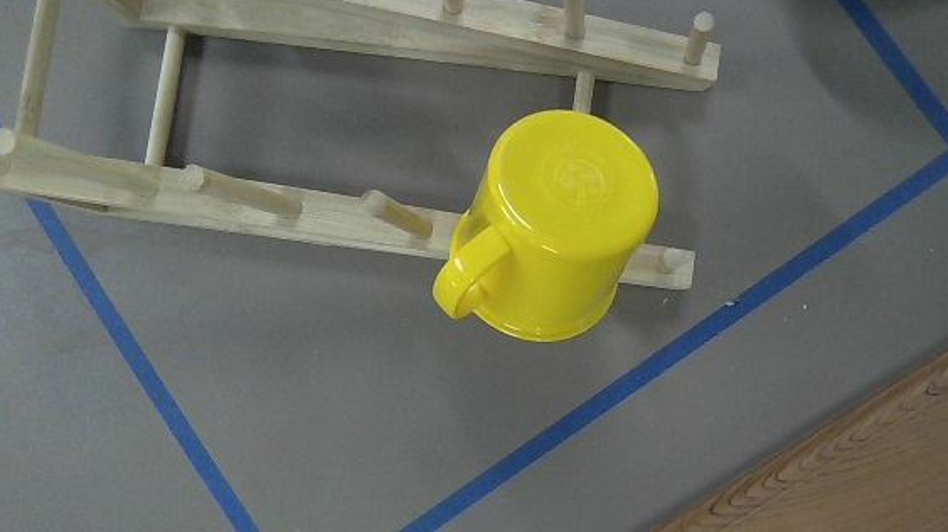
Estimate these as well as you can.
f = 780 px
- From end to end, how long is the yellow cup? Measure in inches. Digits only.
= 3.7
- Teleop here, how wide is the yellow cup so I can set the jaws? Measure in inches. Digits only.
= 2.4
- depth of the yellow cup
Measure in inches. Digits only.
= 11.0
